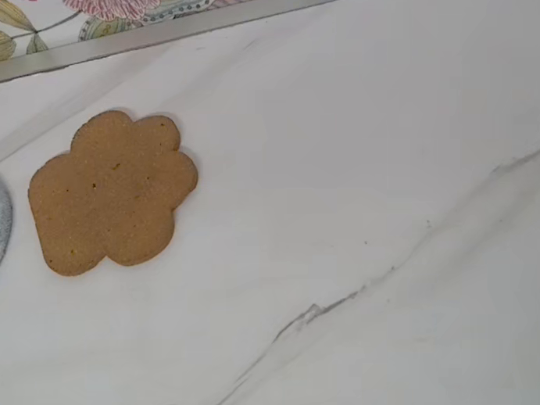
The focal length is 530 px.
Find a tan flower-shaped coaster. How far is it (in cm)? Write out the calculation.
Location: (110, 190)
Opposite edges: (32, 211), (195, 168)
Span in pixels = sqrt((195 - 32)**2 + (211 - 168)**2) = 169 px
Real span ~ 12.1 cm
Depth = focal length * real span / span in pixels = 530 * 12.1 / 169 = 37.9 cm
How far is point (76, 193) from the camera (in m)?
0.374
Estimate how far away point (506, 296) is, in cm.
28.4
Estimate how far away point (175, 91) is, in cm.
39.9
